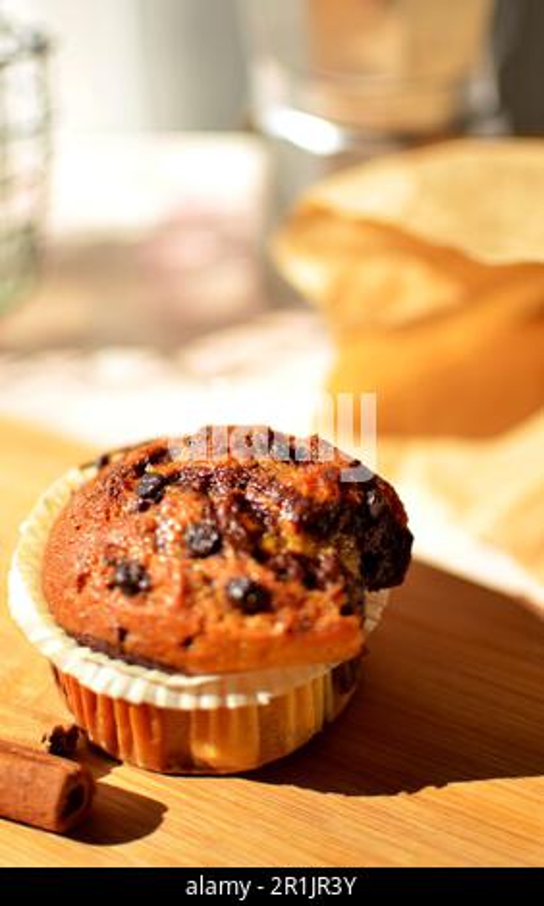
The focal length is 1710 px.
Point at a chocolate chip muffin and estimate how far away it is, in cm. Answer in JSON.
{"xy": [207, 592], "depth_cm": 31.3}
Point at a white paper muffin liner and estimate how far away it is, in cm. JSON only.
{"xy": [124, 671], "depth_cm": 31.7}
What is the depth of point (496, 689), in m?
0.353
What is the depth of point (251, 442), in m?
0.344
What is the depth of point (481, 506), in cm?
43.4
